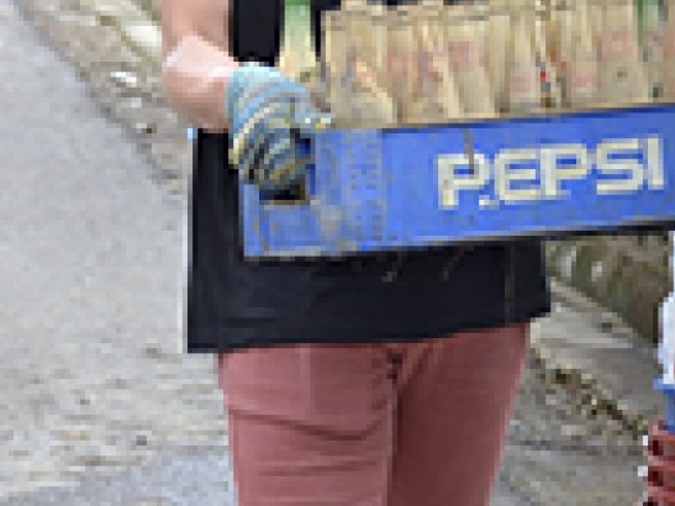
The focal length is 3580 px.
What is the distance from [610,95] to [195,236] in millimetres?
791

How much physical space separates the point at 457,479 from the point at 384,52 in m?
1.02

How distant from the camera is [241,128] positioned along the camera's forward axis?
455 centimetres

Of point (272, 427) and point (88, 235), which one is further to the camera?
point (88, 235)

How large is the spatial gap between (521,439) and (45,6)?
10.2 meters

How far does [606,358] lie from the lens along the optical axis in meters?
11.6

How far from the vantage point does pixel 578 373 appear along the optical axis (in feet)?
37.6

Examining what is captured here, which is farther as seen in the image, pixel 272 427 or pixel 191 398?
pixel 191 398

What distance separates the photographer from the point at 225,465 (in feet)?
33.0

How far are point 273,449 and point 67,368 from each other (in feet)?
20.9

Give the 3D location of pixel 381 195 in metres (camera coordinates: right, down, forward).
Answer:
(0.06, -0.07, 4.67)

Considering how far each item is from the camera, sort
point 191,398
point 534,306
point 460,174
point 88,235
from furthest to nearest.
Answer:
point 88,235 > point 191,398 > point 534,306 > point 460,174

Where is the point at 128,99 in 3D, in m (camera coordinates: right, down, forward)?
(-1.00, -0.73, 17.10)

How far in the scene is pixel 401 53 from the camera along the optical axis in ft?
15.6

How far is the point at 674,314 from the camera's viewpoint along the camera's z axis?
6179mm

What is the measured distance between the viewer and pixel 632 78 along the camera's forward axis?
15.9 feet

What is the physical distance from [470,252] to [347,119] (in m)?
0.64

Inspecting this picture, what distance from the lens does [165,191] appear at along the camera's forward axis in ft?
48.8

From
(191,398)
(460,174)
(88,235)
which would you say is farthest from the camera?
(88,235)

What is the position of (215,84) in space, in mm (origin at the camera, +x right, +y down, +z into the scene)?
(-164, -227, 4822)

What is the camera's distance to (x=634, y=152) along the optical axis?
476cm

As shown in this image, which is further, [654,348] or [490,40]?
[654,348]

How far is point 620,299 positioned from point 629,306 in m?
0.15
